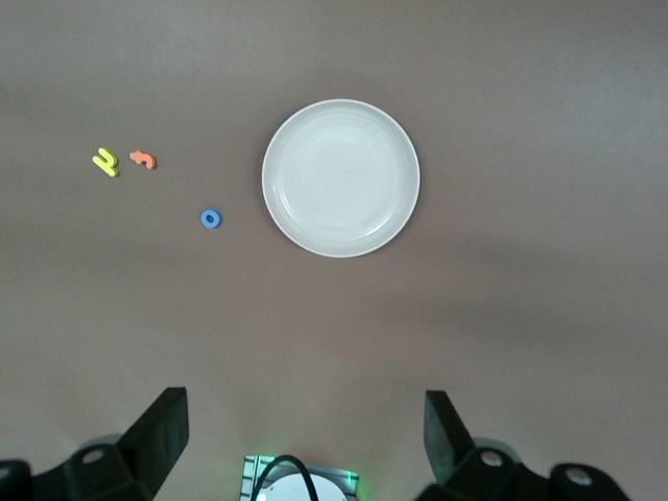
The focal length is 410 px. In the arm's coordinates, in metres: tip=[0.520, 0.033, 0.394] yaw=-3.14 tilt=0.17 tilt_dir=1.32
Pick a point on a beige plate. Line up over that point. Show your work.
Beige plate: pixel (340, 177)
Going straight down, the gripper lands at: (338, 214)
Error right in the image ≈ 0.003 m
Error up in the image ≈ 0.048 m
Image right, in the arm's axes = (cos(yaw), sin(yaw)) = (cos(-3.14), sin(-3.14)) = (-1.000, -0.002)
Image up, in the arm's axes = (-sin(yaw), cos(yaw)) = (0.002, -1.000)
Move = error right * image right + error up * image up = 0.003 * (-1.000, -0.002) + 0.048 * (0.002, -1.000) = (-0.003, -0.048) m
Goal = tip + move = (0.520, 0.033) + (-0.003, -0.048) = (0.517, -0.015) m
Distance to move = sqrt((-0.003)^2 + (-0.048)^2) = 0.048 m
Lined up already (within 0.02 m)? 0.048 >= 0.02, so no
